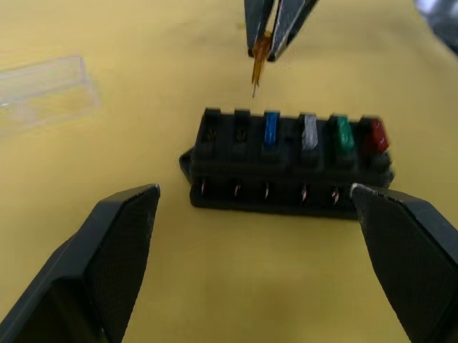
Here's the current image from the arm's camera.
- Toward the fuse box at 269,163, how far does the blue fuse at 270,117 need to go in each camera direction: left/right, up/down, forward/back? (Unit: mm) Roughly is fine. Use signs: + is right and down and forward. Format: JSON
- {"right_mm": -2, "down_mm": 23, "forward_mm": -8}
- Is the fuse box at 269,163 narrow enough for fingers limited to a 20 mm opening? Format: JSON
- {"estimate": false}
